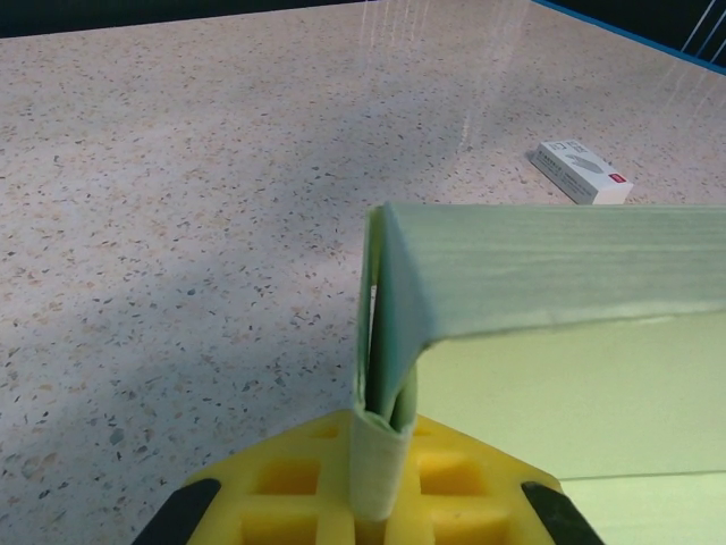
> How far forward must the end effector still travel before its fingertips draw level with the white carton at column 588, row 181 in millimeters? Format: JSON
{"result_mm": 189}
> Should the hand be moved left or right to match up with the white carton? Format: JSON
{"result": "right"}
